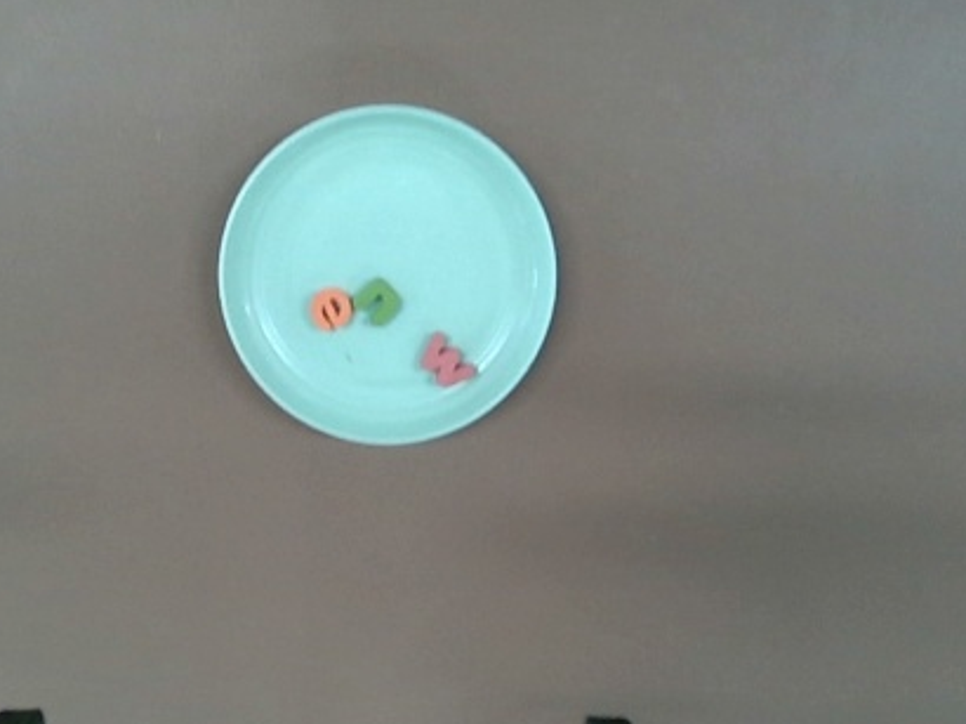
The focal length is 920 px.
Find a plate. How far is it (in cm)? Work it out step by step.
Position in the image: (394, 194)
Opposite edges: (387, 107), (387, 444)
Apparent span = 444 - 107 = 337 px
Physical span: about 19.9 cm
Distance from the camera = focal length * physical span / apparent span = 920 * 19.9 / 337 = 54.3 cm
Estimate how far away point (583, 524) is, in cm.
60.1
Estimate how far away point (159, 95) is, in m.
0.535
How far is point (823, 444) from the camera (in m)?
0.583
